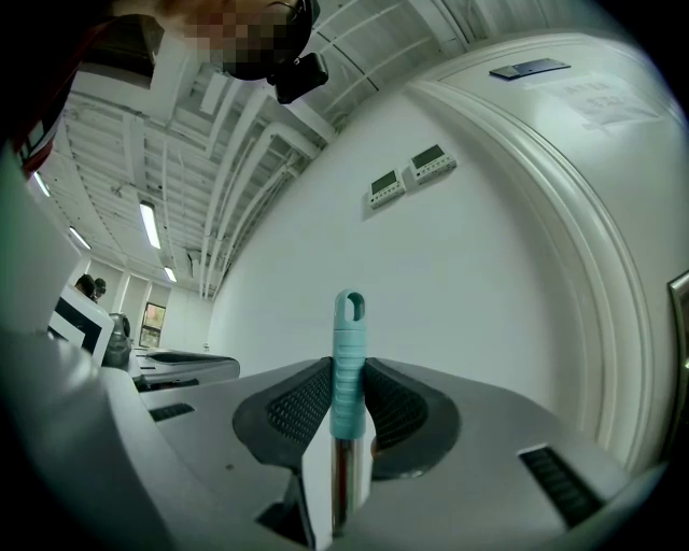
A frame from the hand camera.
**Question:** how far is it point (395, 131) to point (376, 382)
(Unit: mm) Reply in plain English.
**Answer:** The distance from point (395, 131) to point (376, 382) is 646mm.

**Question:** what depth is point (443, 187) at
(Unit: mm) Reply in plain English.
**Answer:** Relative to the camera, point (443, 187) sits at a depth of 252mm.

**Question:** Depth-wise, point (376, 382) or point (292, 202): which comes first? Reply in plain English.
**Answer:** Of point (376, 382) and point (292, 202), nearest the camera position is point (376, 382).

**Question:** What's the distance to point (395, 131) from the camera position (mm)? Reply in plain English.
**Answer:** By my estimate, point (395, 131) is 417mm from the camera.

